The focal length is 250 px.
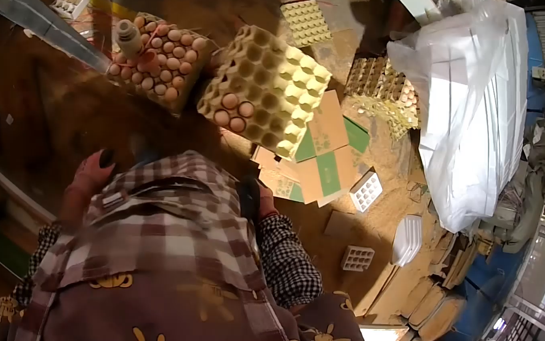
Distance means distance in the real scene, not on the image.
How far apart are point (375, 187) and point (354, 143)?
1.497ft

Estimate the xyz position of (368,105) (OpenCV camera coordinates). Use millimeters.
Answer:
(623, -392, 1432)

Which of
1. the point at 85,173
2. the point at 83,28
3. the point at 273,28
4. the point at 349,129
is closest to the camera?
the point at 85,173

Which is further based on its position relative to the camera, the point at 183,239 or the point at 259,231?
the point at 259,231

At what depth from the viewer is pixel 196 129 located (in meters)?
1.150

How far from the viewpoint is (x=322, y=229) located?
164.2cm

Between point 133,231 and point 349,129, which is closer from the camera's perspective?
point 133,231

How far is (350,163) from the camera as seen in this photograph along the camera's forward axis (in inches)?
43.64

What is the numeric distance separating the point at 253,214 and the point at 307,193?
553 millimetres

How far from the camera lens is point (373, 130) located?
5.436 ft

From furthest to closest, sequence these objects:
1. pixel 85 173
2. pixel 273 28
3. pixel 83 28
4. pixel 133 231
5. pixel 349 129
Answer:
pixel 349 129 > pixel 273 28 > pixel 83 28 > pixel 85 173 > pixel 133 231

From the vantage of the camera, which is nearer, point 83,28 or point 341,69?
point 83,28

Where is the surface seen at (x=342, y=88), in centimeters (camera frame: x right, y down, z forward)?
(46.5, -50.3, 146.5)

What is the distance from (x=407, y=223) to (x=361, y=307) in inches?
37.50

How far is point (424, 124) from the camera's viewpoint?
1077 millimetres

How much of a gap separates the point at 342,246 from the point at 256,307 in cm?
170.7

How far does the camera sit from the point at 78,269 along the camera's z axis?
15.2 centimetres

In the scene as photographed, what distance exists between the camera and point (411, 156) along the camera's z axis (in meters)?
1.872

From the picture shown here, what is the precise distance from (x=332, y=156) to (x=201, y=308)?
94.8cm

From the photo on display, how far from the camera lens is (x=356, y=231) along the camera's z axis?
1.751 metres

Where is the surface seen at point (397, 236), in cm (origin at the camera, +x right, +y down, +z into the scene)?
(112.5, 58.1, 191.8)

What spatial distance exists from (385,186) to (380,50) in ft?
3.349

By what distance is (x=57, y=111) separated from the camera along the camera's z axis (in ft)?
2.824
